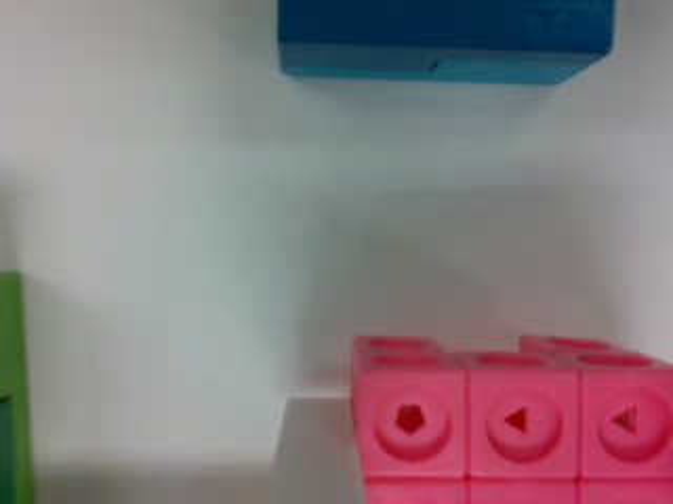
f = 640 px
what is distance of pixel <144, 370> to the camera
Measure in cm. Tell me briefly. From the lens, pixel <144, 370> is about 16.4 cm away.
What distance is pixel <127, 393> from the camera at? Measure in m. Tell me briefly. The estimated depth of pixel <127, 393> from the camera is 0.165 m.
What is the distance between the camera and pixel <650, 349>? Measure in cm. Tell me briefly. The z-distance from the camera to pixel <650, 349> is 16.8 cm.
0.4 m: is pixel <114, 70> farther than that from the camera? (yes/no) no
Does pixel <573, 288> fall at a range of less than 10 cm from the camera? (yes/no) no
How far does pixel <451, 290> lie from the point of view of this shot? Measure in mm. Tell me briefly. Relative to the camera, pixel <451, 290> sits at a depth of 166 mm.
